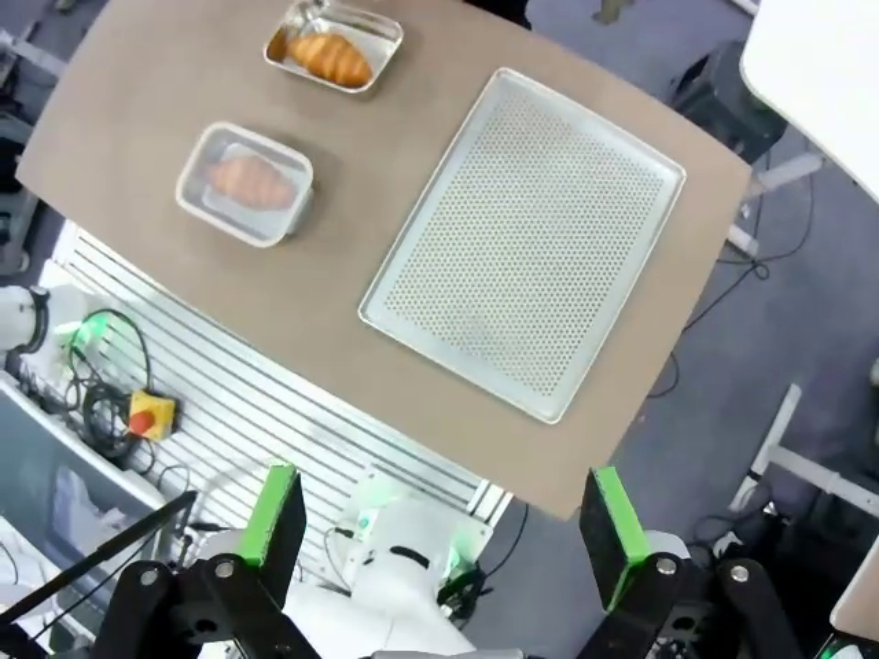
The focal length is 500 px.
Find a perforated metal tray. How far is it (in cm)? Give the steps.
Pixel: (508, 275)
Opposite edges: (426, 188), (625, 299)
Span in pixels = sqrt((625 - 426)**2 + (299 - 188)**2) = 228 px
Real span ~ 30.7 cm
Distance from the camera = focal length * real span / span in pixels = 500 * 30.7 / 228 = 67.3 cm
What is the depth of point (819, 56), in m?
0.599
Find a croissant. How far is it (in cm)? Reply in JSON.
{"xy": [245, 179], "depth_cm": 62.3}
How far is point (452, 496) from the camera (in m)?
0.810
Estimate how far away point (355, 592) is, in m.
0.579
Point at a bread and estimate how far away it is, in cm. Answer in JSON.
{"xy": [331, 58], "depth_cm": 60.3}
